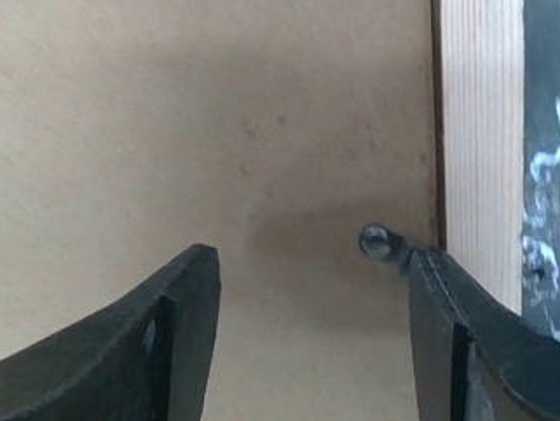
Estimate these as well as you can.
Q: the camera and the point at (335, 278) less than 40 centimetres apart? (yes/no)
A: Yes.
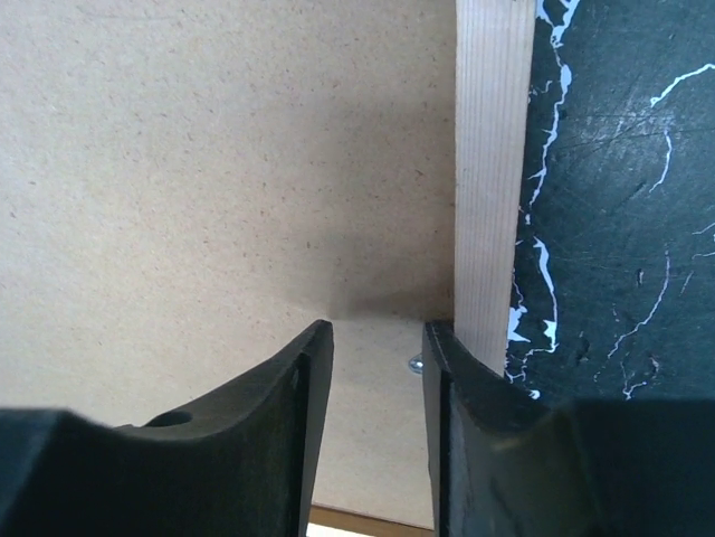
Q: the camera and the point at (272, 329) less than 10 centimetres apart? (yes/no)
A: No.
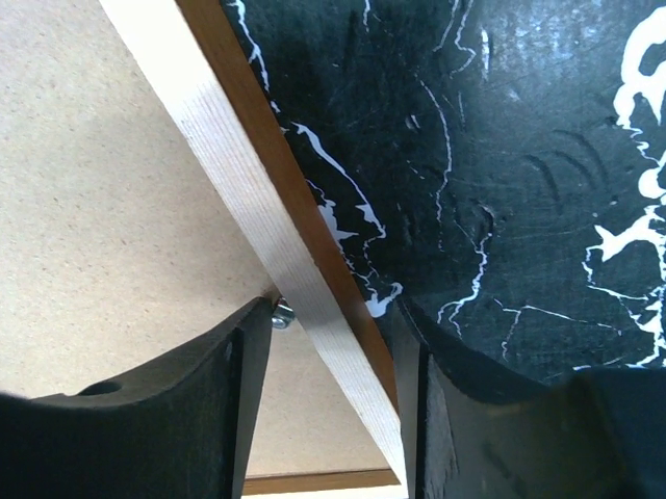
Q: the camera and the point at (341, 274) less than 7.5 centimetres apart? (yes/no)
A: No.
